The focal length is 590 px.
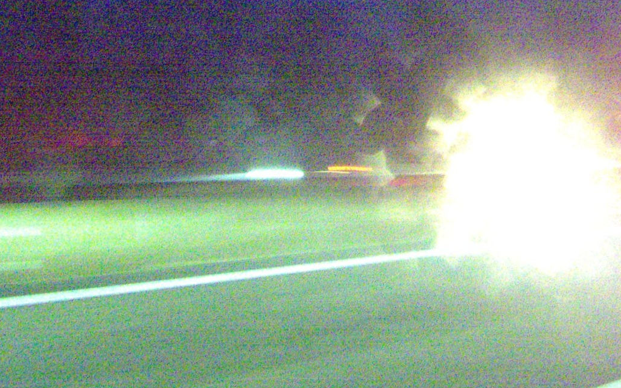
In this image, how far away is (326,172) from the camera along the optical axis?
11.7 m

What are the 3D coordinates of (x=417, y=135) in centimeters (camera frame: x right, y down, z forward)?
(1209, -637, 6656)

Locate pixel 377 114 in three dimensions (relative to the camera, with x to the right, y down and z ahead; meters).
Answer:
(8.13, -9.18, 71.31)

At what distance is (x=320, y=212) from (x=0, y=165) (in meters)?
28.0

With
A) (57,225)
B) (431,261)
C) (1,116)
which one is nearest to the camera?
(57,225)

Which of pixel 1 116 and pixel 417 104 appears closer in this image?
pixel 1 116

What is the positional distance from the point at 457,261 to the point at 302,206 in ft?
7.46

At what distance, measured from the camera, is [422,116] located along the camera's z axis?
6607cm

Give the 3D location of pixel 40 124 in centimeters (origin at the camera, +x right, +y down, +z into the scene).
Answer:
(-1698, -421, 3762)

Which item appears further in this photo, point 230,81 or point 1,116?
point 230,81

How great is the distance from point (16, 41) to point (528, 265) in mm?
51038

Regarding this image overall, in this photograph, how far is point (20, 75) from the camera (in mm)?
49313

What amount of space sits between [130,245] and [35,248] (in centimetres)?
99

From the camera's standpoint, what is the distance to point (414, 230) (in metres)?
9.02

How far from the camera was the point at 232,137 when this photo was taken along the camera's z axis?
58859mm

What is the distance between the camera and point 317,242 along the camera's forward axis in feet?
26.6

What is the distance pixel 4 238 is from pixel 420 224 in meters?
5.58

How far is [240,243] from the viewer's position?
7636 millimetres

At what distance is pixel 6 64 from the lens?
4868 cm

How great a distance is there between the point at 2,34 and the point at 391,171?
1823 inches

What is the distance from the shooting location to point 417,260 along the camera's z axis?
282 inches

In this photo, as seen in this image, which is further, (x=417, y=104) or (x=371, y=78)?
(x=371, y=78)

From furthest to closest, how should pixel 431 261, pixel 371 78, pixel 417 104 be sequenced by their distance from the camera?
pixel 371 78, pixel 417 104, pixel 431 261
